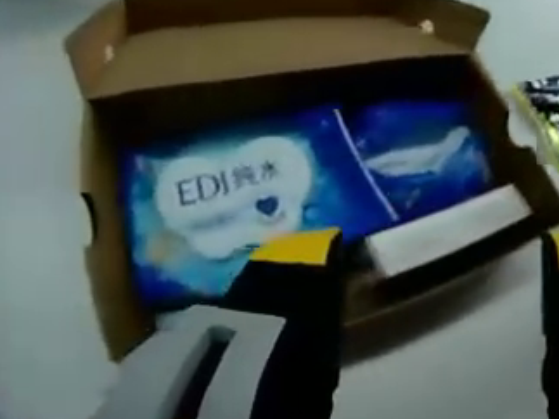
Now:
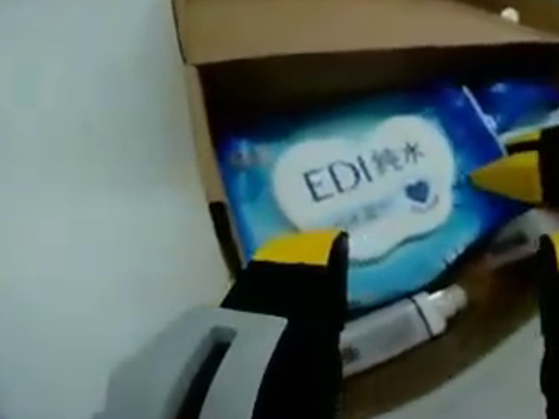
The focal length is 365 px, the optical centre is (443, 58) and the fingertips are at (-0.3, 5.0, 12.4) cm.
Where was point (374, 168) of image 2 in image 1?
[233, 182]
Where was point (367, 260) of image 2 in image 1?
[219, 260]
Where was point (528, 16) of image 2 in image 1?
[441, 28]
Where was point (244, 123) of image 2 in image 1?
[142, 141]
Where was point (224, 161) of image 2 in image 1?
[123, 172]
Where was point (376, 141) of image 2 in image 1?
[240, 158]
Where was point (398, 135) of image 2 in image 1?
[262, 153]
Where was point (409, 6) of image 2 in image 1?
[324, 26]
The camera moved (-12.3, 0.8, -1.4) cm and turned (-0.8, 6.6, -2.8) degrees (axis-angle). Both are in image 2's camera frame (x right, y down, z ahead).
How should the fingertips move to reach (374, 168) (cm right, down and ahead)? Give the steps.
Same point in image 1: (233, 182)
Lens distortion: too large to triangulate
Depth by eye: about 19.5 cm
Right of the camera: about -3.9 cm
Down from the camera: about 6.2 cm
From the fingertips = (right, down, depth) - fingertips = (-3.9, 6.2, 19.5) - (-0.3, 5.0, 12.4) = (-3.6, 1.2, 7.1) cm
Would closing now pinch that exact spot? no
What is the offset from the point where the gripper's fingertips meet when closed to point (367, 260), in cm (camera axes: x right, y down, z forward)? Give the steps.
Same point in image 1: (219, 260)
Lens distortion: too large to triangulate
Depth by eye: about 16.2 cm
Right of the camera: about -3.9 cm
Down from the camera: about 10.3 cm
From the fingertips = (right, down, depth) - fingertips = (-3.9, 10.3, 16.2) - (-0.3, 5.0, 12.4) = (-3.6, 5.3, 3.8) cm
Would closing now pinch that exact spot? no
